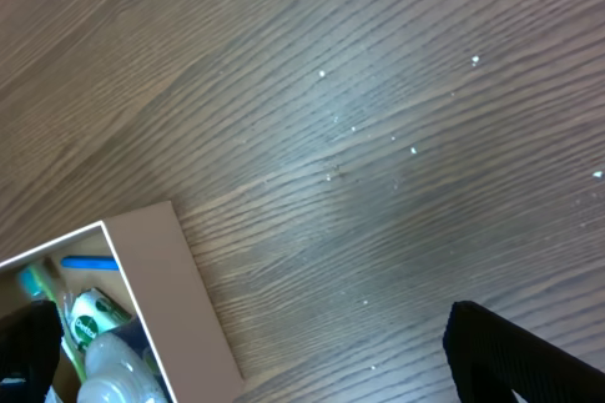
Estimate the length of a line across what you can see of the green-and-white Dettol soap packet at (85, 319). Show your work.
Physical size ≈ 4.9 cm
Edge pixels: (70, 329), (112, 302)
Size in pixels = √((112 − 70)² + (329 − 302)²) = 50 px
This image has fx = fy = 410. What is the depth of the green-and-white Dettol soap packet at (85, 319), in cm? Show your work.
Depth = focal length × physical size ÷ size in pixels = 410 × 4.9 ÷ 50 = 40.2 cm
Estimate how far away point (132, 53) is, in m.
0.389
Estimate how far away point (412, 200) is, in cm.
32.6
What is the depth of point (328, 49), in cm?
33.5
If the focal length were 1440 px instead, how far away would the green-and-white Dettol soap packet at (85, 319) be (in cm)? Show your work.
Depth = focal length × physical size ÷ size in pixels = 1440 × 4.9 ÷ 50 = 141.1 cm
